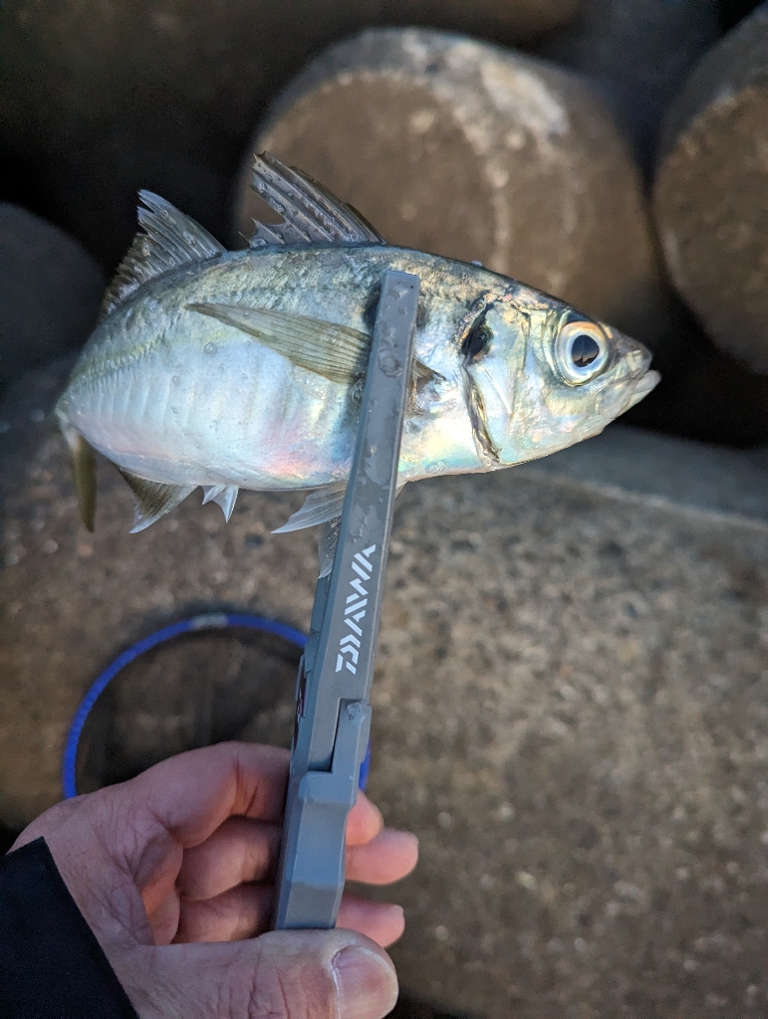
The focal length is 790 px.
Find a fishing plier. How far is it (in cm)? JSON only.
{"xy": [345, 632], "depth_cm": 20.7}
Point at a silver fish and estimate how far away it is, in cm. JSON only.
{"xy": [305, 353], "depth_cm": 20.9}
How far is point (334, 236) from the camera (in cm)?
22.7
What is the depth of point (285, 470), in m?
0.22
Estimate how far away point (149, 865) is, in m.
0.25
